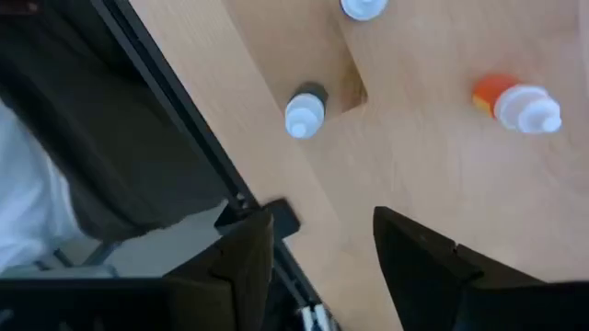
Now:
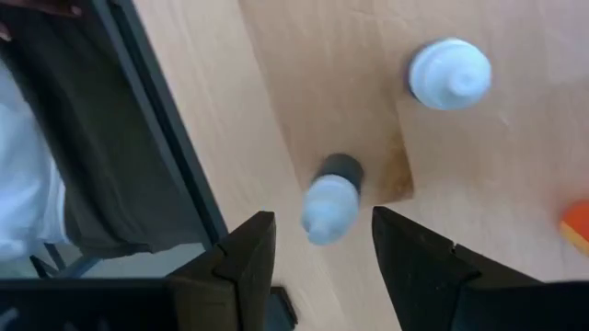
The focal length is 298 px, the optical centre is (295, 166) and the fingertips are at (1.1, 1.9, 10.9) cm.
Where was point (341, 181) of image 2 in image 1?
[311, 96]
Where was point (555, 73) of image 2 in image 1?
out of view
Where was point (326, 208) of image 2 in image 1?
[301, 114]
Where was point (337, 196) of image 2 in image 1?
[309, 106]
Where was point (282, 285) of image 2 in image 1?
[284, 197]
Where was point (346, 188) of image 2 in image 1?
[315, 101]
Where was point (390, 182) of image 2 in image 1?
[348, 93]
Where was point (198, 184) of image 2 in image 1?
[192, 116]
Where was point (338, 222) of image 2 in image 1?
[311, 122]
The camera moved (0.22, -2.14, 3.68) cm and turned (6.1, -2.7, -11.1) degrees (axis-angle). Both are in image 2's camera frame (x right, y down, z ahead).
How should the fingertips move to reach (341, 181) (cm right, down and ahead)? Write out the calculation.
In image 1: (311, 96)
Lens distortion: small
With the camera's turn undone = (311, 96) rotated by (-6.1, 2.7, 11.1) degrees = (335, 134)
Parallax in y = 134 - 181 = -47 px
Pixels from centre = 134 - 166 = -32 px
Depth = (focal length * move down - pixels from centre * move ahead) / parallax = (298 * (-2.14) - (-32) * 3.68) / (-47) = (-637.72 - (-117.76)) / (-47) = -519.96 / (-47) = 11.1 cm
Right of the camera = (x - centre x) * depth / focal length = (341 - 295) * 11.1 / 298 = 1.7 cm
Down from the camera = (y - centre y) * depth / focal length = (181 - 166) * 11.1 / 298 = 0.6 cm
Offset = (right, down, depth) - fingertips = (1.7, 0.6, 11.1) - (1.1, 1.9, 10.9) = (0.6, -1.3, 0.2) cm
If I closed now, would that point be between the fingertips? maybe
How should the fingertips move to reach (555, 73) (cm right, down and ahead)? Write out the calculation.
In image 1: out of view, so can't triangulate
Depth ~ 9.2 cm
Right of the camera = (x - centre x) * depth / focal length = (555 - 295) * 9.2 / 298 = 8.0 cm
Down from the camera = (y - centre y) * depth / focal length = (73 - 166) * 9.2 / 298 = -2.9 cm
Offset = (right, down, depth) - fingertips = (8.0, -2.9, 9.2) - (1.1, 1.9, 10.9) = (6.9, -4.8, -1.7) cm
If I closed now, would that point be between the fingertips? no
